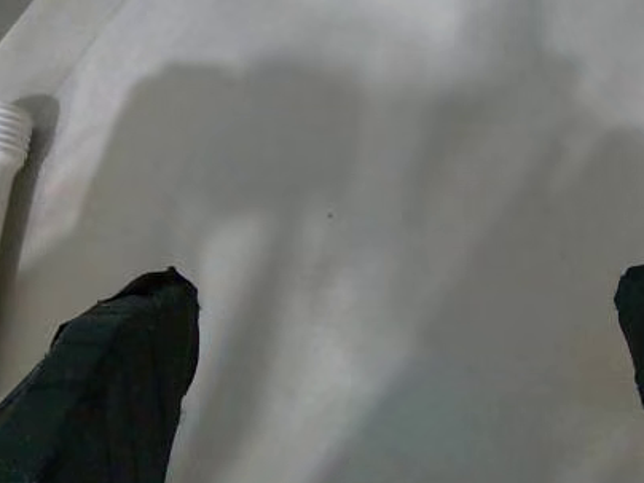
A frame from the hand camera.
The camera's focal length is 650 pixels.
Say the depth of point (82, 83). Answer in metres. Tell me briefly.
Approximately 0.509 meters.
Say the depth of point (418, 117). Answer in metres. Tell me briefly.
Approximately 0.410 meters.
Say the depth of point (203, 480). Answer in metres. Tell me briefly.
Approximately 0.401 meters.
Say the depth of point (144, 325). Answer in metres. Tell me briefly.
Approximately 0.084 meters.
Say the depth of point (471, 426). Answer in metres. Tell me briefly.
Approximately 0.359 meters.
